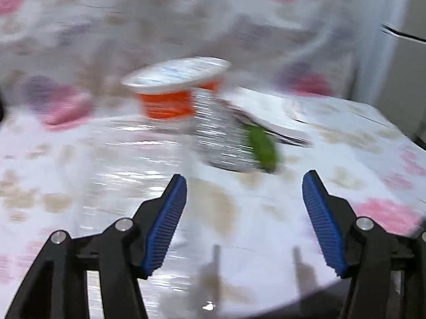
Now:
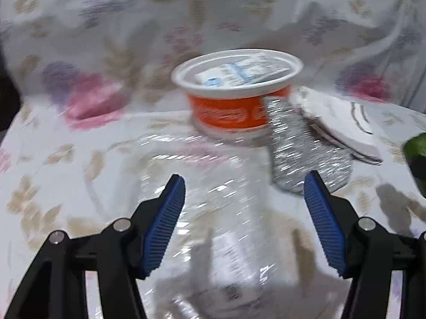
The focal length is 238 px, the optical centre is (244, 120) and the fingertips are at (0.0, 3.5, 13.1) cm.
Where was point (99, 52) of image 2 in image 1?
[70, 67]
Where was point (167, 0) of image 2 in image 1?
[122, 22]
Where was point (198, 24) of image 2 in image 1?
[147, 40]
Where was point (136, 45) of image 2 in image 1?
[99, 60]
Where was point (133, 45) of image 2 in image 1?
[96, 60]
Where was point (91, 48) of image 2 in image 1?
[64, 63]
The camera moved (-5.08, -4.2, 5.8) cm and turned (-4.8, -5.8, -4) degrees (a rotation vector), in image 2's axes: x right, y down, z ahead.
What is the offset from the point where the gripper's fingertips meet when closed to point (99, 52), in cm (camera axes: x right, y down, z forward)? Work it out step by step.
In image 1: (70, 67)
Lens distortion: too large to triangulate
Depth by eye ≈ 26.0 cm
Right of the camera ≈ -19.0 cm
Down from the camera ≈ -9.0 cm
Offset = (right, down, depth) - fingertips = (-19.0, -9.0, 26.0) - (0.0, 3.5, 13.1) = (-19.0, -12.5, 12.9) cm
Between the fingers? no
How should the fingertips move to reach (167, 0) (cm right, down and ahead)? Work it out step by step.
In image 1: (122, 22)
Lens distortion: too large to triangulate
Depth by eye ≈ 24.8 cm
Right of the camera ≈ -9.1 cm
Down from the camera ≈ -14.4 cm
Offset = (right, down, depth) - fingertips = (-9.1, -14.4, 24.8) - (0.0, 3.5, 13.1) = (-9.1, -17.9, 11.7) cm
Between the fingers? no
